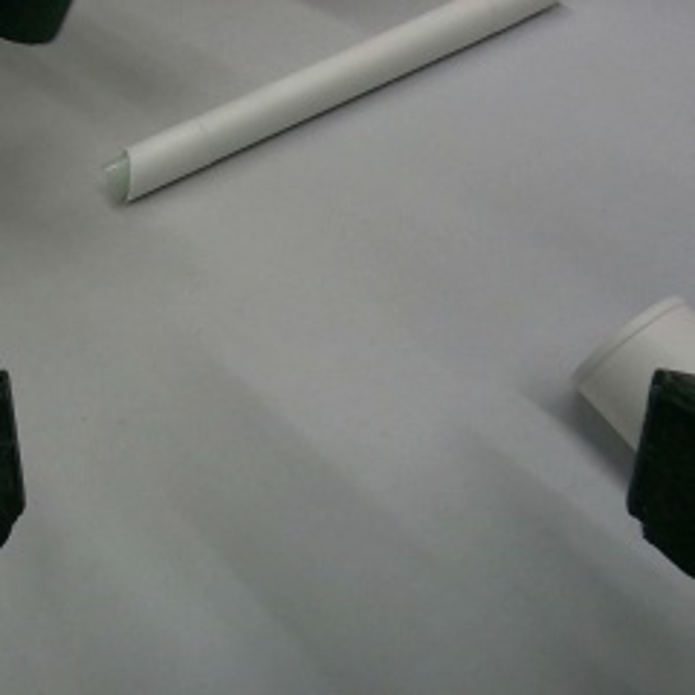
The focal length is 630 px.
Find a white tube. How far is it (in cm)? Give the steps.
Location: (195, 143)
Edge pixels: (317, 63), (337, 106)
Size in pixels = √((337 - 317)² + (106 - 63)²) = 47 px
Actual size ≈ 1.2 cm
Distance = focal length × actual size / size in pixels = 630 × 1.2 / 47 = 16.1 cm
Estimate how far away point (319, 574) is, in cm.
11.9
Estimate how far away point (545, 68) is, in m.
0.18
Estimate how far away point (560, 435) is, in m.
0.13
